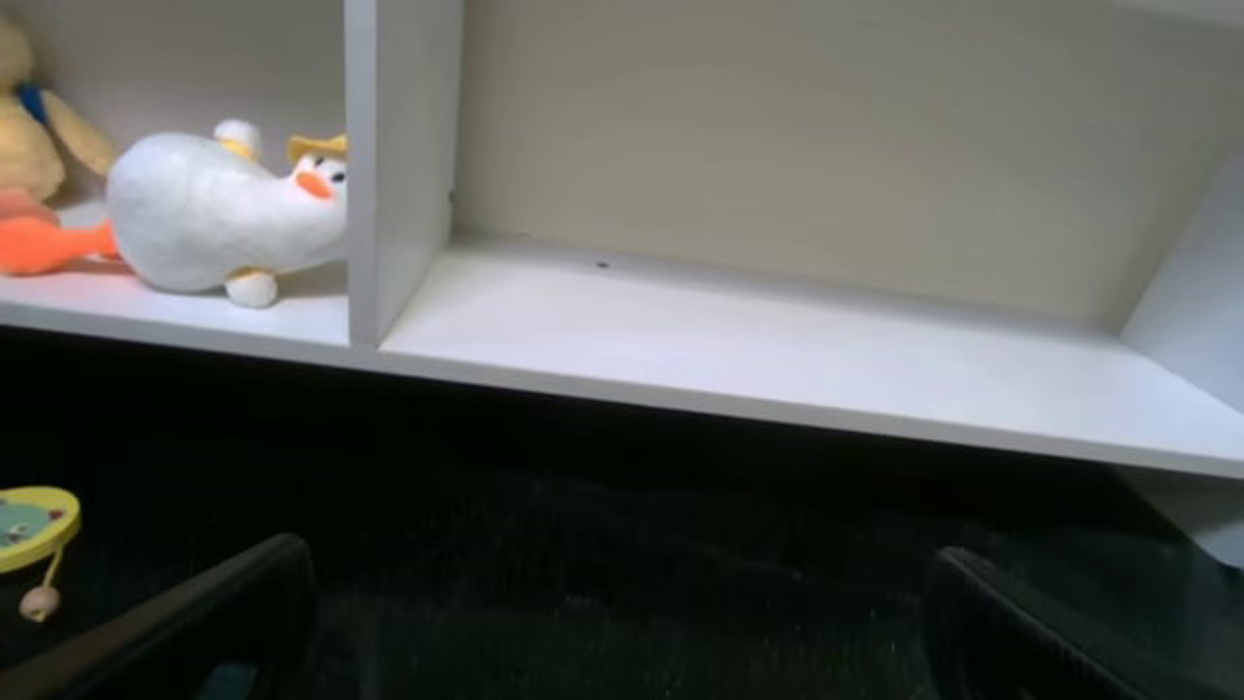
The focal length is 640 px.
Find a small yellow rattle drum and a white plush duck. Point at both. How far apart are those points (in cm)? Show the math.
Small yellow rattle drum: at (30, 525), depth ≈ 26.6 cm
White plush duck: at (222, 205), depth ≈ 29.0 cm
Difference across the image ≈ 15.5 cm
Depth difference = 29.0 - 26.6 = 2.4 cm
Total distance = √(difference across the image² + depth difference²) = √(15.5² + 2.4²) = 15.7 cm
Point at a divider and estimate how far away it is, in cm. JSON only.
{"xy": [399, 175], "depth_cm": 29.7}
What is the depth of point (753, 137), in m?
0.447
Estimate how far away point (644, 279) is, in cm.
44.0
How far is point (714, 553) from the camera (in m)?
0.342
